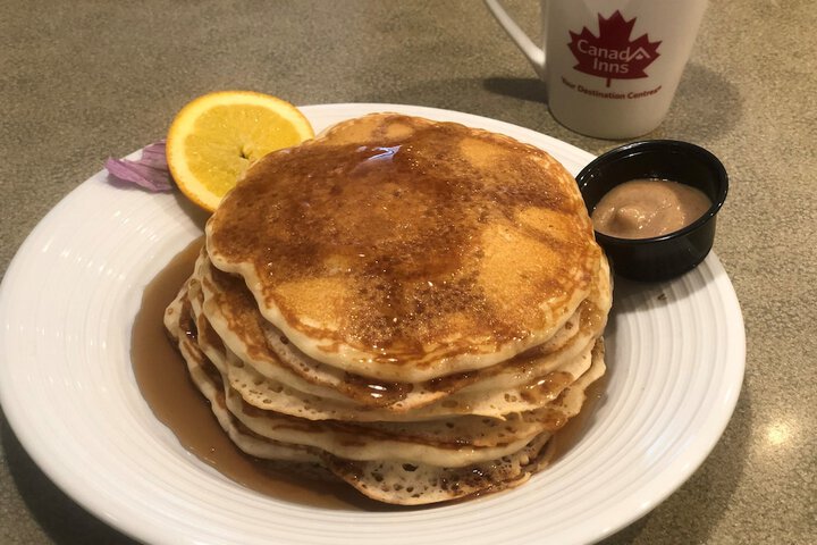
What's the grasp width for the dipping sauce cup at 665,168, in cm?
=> 5.5
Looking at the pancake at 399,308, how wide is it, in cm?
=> 15.6
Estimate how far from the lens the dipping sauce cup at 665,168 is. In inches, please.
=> 17.9
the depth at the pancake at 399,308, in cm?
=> 37.6
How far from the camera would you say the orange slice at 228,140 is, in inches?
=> 19.2
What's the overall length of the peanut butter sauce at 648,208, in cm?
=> 4.7
